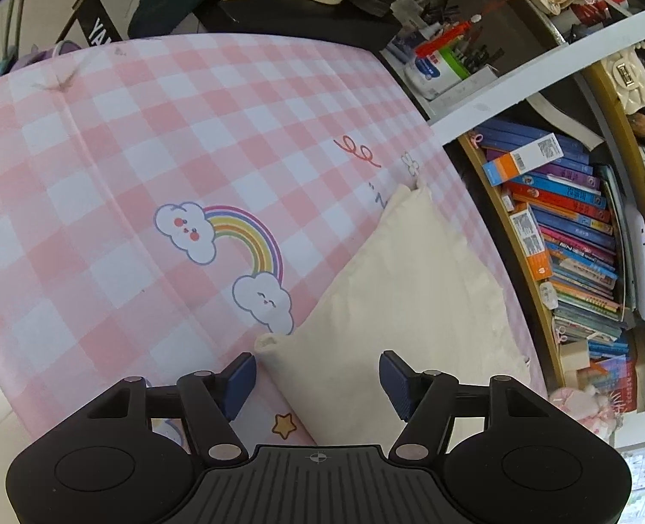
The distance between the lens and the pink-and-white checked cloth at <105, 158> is 14.3 centimeters.
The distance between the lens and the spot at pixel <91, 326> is 11.6 centimeters.
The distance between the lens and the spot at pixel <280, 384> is 16.0 centimeters.
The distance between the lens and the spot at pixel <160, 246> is 15.2 centimeters.
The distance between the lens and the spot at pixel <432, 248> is 30.2 centimeters.
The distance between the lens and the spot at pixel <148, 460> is 5.0 centimeters.
